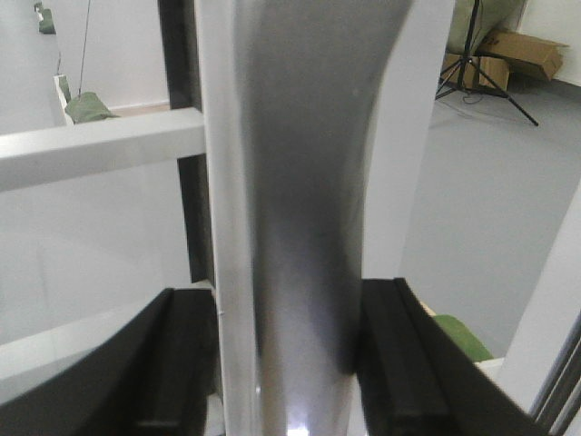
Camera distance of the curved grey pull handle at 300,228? Depth: 9.3cm.
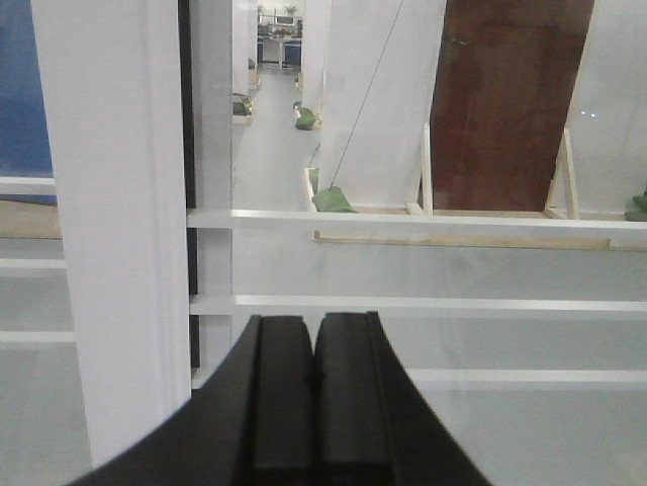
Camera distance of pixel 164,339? Depth: 32.7cm.
